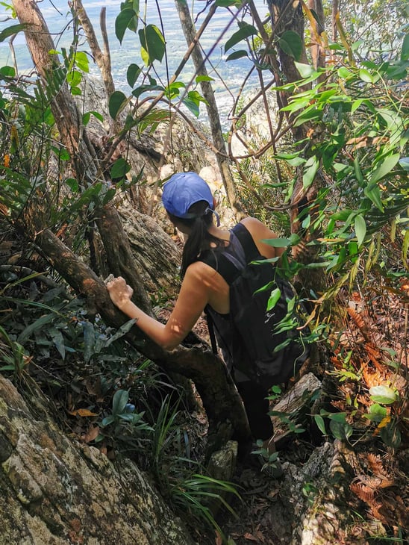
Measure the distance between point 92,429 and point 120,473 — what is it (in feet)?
0.76

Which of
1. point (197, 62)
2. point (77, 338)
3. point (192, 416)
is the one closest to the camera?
point (77, 338)

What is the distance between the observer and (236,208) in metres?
5.21

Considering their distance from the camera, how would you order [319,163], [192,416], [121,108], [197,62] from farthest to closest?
1. [197,62]
2. [192,416]
3. [121,108]
4. [319,163]

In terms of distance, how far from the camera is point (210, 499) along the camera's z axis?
7.78 ft

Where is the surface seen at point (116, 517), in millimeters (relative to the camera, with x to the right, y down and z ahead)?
(-351, 978, 1735)

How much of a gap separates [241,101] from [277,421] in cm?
691

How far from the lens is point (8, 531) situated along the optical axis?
134 centimetres

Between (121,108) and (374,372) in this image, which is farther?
(374,372)

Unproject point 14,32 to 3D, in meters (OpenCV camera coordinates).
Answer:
(-0.79, -1.00, 1.81)

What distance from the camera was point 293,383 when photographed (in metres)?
3.17

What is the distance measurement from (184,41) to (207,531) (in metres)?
5.10

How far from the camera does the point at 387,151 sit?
100cm

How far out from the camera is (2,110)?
6.96 feet

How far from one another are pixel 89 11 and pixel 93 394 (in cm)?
438

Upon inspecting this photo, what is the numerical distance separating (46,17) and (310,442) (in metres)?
3.26

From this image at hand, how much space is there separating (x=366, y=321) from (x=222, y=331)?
89 centimetres

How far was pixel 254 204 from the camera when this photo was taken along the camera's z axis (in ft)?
20.2

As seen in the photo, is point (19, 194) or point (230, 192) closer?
point (19, 194)

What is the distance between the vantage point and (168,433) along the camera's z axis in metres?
2.57

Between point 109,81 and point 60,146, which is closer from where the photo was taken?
point 60,146

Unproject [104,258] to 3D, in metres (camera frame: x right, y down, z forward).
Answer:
(-0.74, -0.10, 3.20)

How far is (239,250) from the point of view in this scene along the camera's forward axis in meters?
2.29
